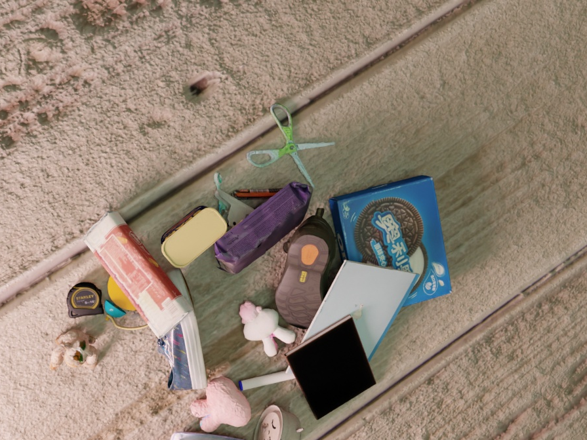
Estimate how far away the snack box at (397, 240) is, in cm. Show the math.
Opposite edges: (380, 185), (409, 305)
Actual span ≈ 23.7 cm
Span in the image = √((409 − 380)² + (305 − 185)²) = 123 px
Focal length ≈ 600 px
Distance = focal length × actual span ÷ span in the image = 600 × 23.7 ÷ 123 = 115.6 cm
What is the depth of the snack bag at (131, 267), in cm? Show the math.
Opposite edges: (95, 223), (176, 324)
Actual span ≈ 22.0 cm
Span in the image = √((176 − 95)² + (324 − 223)²) = 129 px
Distance = focal length × actual span ÷ span in the image = 600 × 22.0 ÷ 129 = 102.3 cm
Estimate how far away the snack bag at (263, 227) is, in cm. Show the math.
Opposite edges: (218, 263), (311, 190)
Actual span ≈ 20.8 cm
Span in the image = √((311 − 218)² + (263 − 190)²) = 118 px
Distance = focal length × actual span ÷ span in the image = 600 × 20.8 ÷ 118 = 105.8 cm
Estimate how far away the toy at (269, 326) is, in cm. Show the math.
Opposite edges: (239, 307), (277, 353)
Actual span ≈ 11.2 cm
Span in the image = √((277 − 239)² + (353 − 307)²) = 60 px
Distance = focal length × actual span ÷ span in the image = 600 × 11.2 ÷ 60 = 112.0 cm
